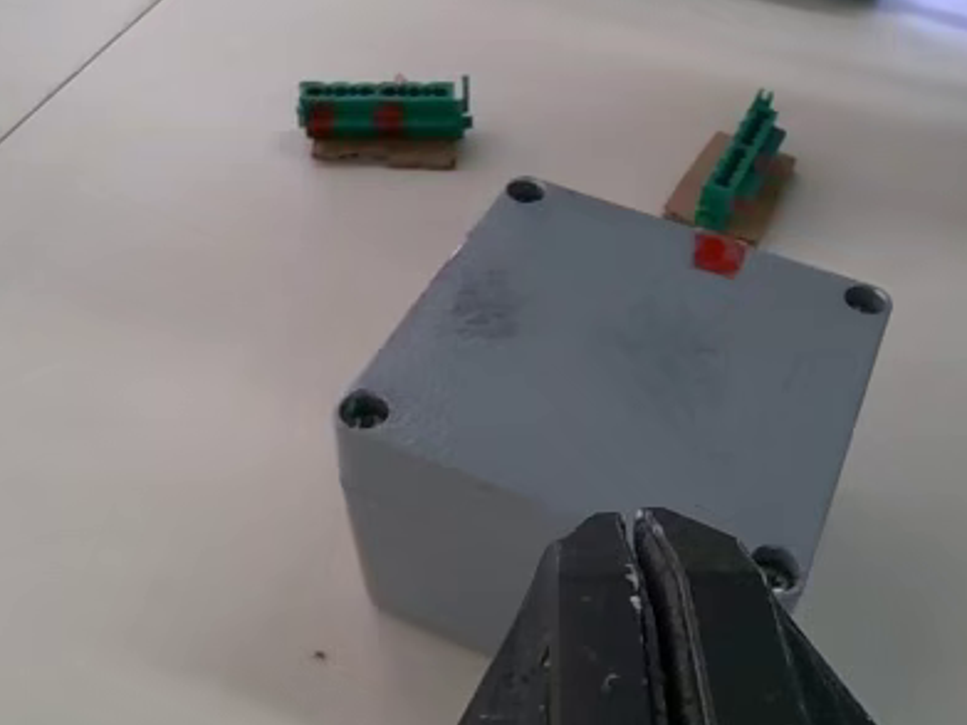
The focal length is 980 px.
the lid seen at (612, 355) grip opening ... 6.7 centimetres
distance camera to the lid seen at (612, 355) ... 14.6 centimetres
